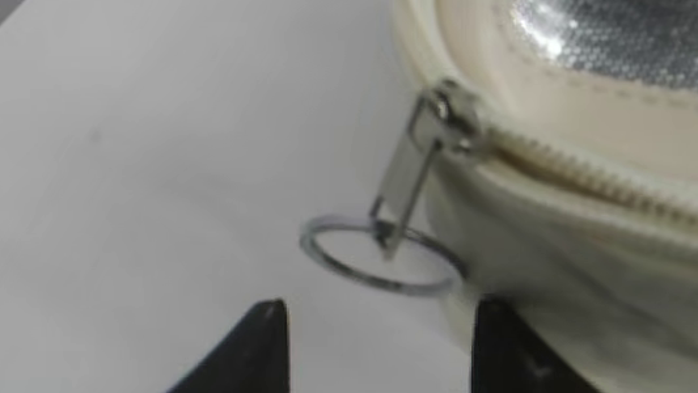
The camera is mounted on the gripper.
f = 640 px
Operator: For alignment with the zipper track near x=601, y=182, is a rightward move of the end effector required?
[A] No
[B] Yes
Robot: B
